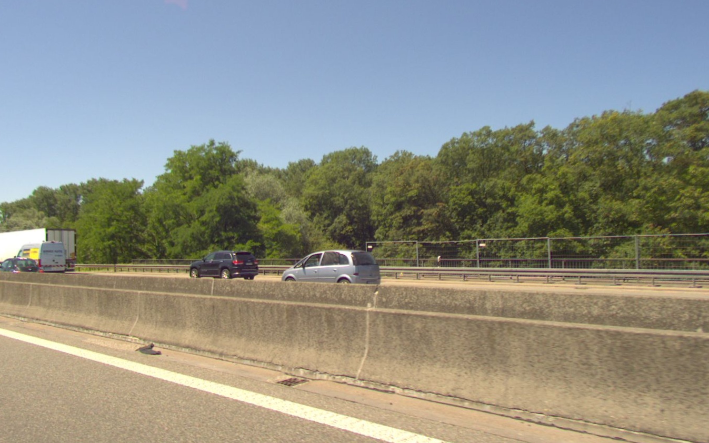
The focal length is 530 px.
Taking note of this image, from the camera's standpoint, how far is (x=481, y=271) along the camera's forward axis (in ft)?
85.0

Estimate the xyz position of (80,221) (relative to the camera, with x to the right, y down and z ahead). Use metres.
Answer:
(-34.24, -0.08, 62.64)

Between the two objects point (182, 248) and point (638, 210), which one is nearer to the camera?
point (182, 248)

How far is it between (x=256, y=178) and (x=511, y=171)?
34.0m

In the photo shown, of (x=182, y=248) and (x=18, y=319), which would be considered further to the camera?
(x=182, y=248)

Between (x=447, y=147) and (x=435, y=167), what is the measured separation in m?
4.59

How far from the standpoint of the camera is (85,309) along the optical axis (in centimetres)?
1012

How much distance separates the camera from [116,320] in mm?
9247

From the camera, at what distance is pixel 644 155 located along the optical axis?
6084 centimetres

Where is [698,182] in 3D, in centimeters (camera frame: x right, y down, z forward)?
(3523, -377, 5843)

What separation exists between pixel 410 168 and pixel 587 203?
915 inches

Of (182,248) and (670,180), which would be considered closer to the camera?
(182,248)

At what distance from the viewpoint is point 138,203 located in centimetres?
6125

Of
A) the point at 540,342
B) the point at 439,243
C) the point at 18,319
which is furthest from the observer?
the point at 439,243

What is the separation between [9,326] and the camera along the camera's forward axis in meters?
10.7

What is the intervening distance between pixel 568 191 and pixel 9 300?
63.0 meters

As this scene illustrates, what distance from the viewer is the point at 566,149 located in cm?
7186

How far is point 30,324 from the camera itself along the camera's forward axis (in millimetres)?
11166

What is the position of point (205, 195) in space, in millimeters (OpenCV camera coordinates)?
(-16401, -2786, 56373)

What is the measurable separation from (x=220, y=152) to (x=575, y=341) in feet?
183

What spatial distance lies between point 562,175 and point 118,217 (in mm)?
52146

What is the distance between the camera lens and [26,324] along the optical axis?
11.3 m

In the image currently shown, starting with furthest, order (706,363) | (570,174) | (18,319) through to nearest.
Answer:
(570,174)
(18,319)
(706,363)
